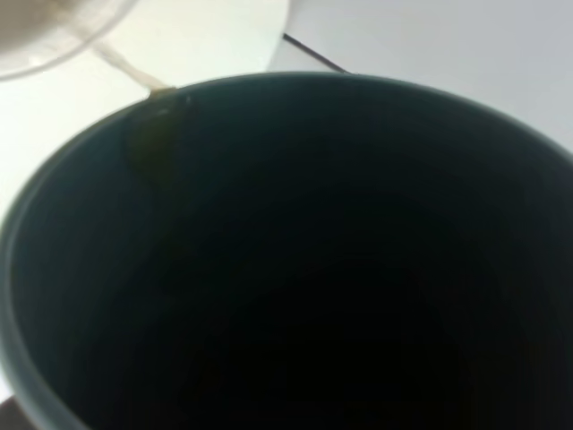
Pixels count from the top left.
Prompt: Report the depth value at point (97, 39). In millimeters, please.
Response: 221 mm

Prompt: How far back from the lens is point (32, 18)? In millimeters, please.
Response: 192 mm

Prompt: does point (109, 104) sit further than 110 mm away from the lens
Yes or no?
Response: yes

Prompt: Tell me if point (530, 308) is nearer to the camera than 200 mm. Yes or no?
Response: yes

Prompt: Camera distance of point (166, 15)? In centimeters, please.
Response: 24.4 cm

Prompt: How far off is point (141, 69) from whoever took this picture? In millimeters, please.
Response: 251 mm

